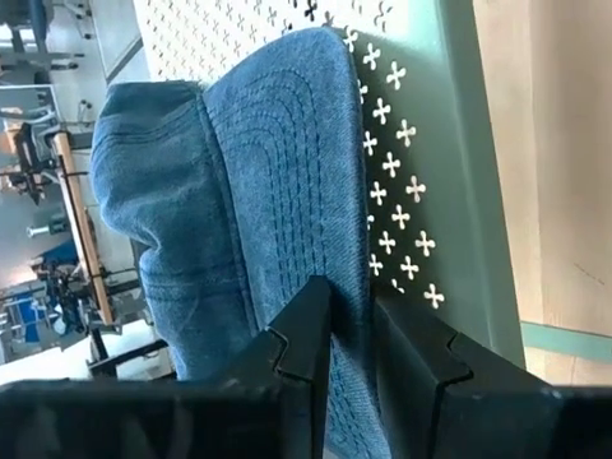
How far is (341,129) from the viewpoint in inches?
4.15

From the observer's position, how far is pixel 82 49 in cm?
394.0

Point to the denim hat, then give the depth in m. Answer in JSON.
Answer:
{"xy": [270, 191], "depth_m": 0.128}

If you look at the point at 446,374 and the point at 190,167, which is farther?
the point at 190,167

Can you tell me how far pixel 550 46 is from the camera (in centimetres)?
20.8

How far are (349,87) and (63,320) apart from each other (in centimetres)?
373.7

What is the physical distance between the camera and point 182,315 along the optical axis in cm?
15.2

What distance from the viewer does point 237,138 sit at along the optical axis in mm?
143

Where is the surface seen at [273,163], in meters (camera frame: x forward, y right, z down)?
(0.126, -0.010, -0.020)

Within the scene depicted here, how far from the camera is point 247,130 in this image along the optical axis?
0.451ft

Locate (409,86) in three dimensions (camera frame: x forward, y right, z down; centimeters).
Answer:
(10.4, 2.6, -3.6)

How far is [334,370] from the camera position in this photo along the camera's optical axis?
0.109 m

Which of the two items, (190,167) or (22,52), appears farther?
(22,52)

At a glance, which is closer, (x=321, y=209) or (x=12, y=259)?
(x=321, y=209)

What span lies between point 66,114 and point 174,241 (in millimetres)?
4496

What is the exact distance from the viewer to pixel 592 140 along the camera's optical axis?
0.203 m

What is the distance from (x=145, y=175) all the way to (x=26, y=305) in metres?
4.134
